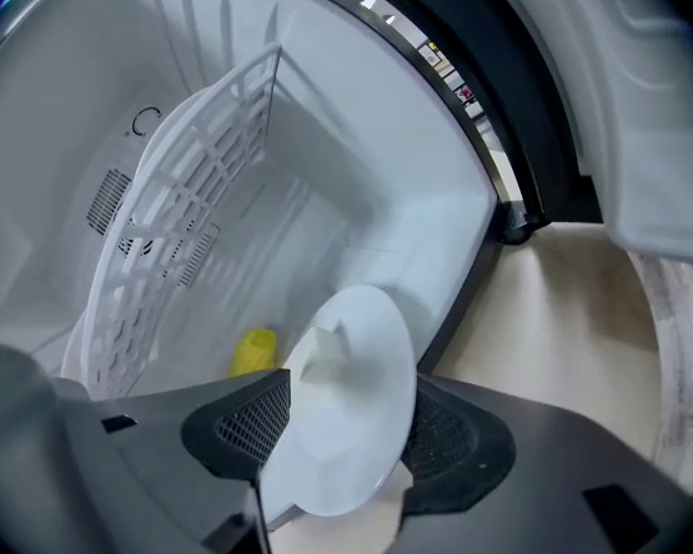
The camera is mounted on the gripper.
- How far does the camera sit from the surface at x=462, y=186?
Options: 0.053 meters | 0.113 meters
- 0.113 meters
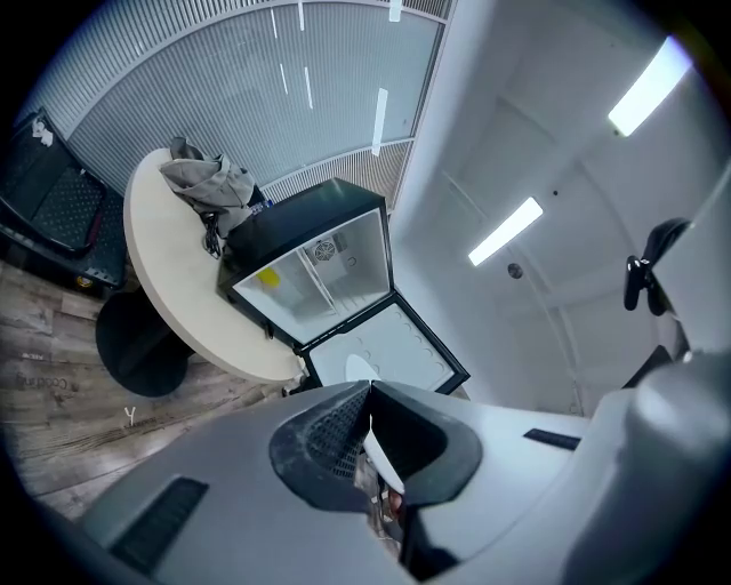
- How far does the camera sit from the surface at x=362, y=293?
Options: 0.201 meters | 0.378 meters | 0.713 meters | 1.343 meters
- 0.713 meters
